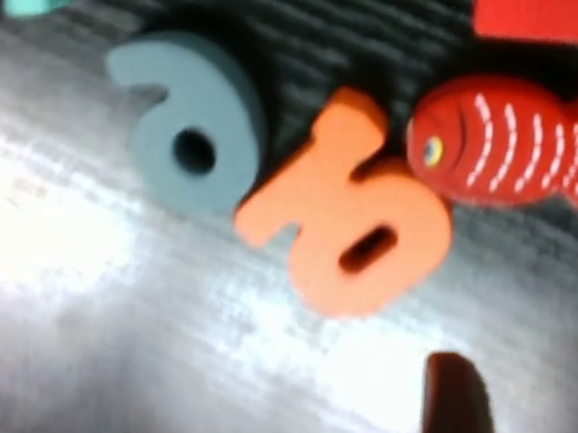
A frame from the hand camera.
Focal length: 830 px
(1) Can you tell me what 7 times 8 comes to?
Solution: 7 times 8 is 56.
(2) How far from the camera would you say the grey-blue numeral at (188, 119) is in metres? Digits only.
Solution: 0.170
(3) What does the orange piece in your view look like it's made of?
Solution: It looks like it's made of foam.
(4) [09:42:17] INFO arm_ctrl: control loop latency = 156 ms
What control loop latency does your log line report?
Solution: 156 ms
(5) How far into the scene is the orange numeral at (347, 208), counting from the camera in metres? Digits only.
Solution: 0.172
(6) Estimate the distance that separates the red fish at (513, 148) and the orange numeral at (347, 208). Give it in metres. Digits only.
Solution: 0.036
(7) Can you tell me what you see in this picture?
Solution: A grey-blue and an orange character-shaped piece lie on a shiny grey surface beside a red toy fish with white stripes, with parts of other objects at the edges.
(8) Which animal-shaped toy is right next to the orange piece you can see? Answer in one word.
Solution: Fish
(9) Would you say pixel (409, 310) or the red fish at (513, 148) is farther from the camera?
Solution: pixel (409, 310)
